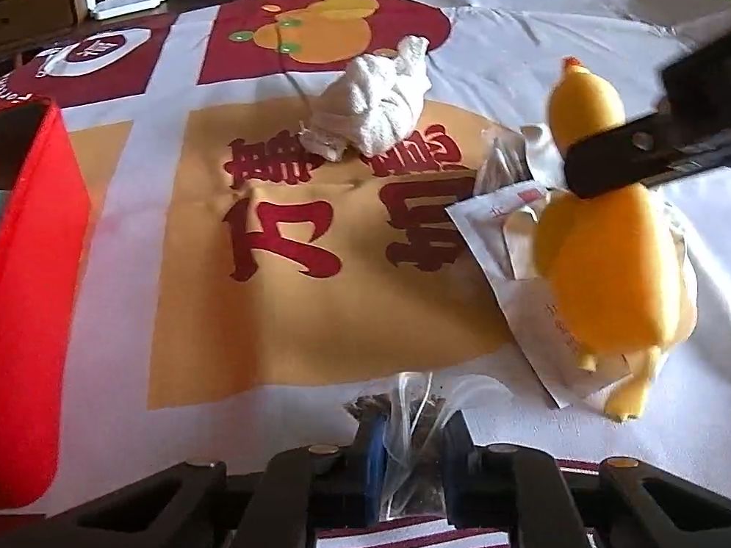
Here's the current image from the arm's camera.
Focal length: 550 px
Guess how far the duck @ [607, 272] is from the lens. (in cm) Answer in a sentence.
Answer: In camera coordinates, the duck @ [607, 272] has a depth of 16.4 cm.
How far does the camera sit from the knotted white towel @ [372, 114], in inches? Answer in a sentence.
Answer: Relative to the camera, the knotted white towel @ [372, 114] sits at a depth of 10.9 in.
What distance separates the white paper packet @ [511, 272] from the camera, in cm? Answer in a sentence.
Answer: The camera sees the white paper packet @ [511, 272] at a depth of 22.4 cm.
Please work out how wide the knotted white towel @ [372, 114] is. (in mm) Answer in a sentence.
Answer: Side to side, the width of the knotted white towel @ [372, 114] is about 51 mm.
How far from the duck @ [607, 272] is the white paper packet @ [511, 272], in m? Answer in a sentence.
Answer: Measured point to point, the white paper packet @ [511, 272] and the duck @ [607, 272] are 0.063 m apart.
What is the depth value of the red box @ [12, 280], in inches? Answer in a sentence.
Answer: In camera coordinates, the red box @ [12, 280] has a depth of 6.1 in.
